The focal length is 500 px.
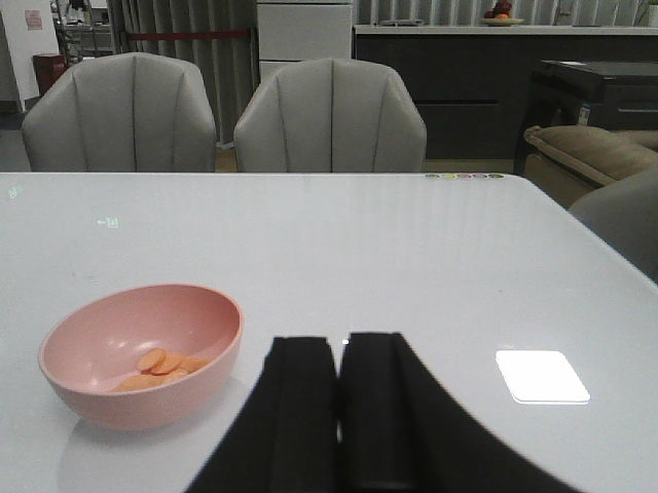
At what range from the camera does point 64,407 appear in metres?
0.373

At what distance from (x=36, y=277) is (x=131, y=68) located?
951 millimetres

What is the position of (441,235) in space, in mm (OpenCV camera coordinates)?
(152, 1, 666)

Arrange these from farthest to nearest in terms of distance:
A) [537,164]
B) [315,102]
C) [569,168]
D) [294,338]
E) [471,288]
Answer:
[537,164] → [569,168] → [315,102] → [471,288] → [294,338]

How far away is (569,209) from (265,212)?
44.1 cm

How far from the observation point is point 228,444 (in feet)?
0.253

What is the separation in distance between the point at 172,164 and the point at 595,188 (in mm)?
1088

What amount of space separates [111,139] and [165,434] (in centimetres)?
115.7

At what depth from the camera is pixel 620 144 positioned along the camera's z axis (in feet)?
4.305

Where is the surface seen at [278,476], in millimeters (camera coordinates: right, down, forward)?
(-7, 33, 70)

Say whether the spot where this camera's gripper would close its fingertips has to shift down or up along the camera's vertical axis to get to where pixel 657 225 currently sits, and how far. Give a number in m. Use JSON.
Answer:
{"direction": "up", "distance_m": 0.045}

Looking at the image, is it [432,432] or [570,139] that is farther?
[570,139]

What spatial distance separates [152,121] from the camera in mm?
1330

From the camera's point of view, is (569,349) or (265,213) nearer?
(569,349)

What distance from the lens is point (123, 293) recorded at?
0.406 m

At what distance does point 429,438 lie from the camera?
0.252 ft

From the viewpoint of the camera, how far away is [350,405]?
0.093 meters

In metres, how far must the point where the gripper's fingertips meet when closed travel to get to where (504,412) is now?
0.301

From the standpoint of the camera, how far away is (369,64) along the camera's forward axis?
1321 mm

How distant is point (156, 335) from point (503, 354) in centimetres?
29.1

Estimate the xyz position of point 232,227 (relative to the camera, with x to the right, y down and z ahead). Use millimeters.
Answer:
(-126, -10, 688)

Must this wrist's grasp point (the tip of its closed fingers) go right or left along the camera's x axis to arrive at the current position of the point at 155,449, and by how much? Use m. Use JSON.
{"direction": "left", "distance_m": 0.115}

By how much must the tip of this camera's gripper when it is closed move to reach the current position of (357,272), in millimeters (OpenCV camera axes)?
(32, 11, 452)

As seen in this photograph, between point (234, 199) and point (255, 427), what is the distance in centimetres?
72.9

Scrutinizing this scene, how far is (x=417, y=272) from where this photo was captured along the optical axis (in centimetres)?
56.9

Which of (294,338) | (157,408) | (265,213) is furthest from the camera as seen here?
(265,213)

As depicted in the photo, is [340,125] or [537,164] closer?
[340,125]
